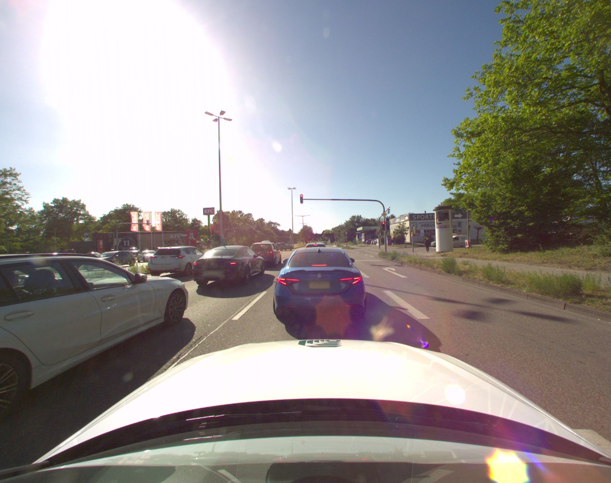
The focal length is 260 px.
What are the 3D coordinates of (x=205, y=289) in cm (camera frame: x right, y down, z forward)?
(-337, 160, 901)

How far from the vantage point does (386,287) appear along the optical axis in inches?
334

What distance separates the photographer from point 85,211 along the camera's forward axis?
81.1m

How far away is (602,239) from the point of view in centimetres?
960

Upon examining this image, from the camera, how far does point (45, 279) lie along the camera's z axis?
4.14 metres

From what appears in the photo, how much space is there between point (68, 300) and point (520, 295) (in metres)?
9.28

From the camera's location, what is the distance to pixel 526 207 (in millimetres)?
14185

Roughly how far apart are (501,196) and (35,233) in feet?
359

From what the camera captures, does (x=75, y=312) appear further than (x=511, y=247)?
No

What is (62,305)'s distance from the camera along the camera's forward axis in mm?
2898

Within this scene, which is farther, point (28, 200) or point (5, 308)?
point (28, 200)

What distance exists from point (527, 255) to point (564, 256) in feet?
6.58

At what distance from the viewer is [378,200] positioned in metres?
24.5

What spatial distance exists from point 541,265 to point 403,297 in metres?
8.62

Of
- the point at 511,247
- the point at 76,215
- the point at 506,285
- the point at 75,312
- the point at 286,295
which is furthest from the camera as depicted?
the point at 76,215

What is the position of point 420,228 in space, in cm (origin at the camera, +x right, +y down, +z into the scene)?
(2469, -278, 5399)

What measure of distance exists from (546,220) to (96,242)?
81.5 meters

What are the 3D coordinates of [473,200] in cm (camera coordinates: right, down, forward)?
(1146, -274, 1714)

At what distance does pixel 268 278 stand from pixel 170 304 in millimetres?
6210

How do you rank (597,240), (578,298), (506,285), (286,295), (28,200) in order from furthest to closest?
(28,200)
(597,240)
(506,285)
(578,298)
(286,295)

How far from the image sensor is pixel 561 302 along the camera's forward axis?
5588 millimetres

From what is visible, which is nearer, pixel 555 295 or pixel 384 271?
pixel 555 295

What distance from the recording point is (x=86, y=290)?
3371 millimetres
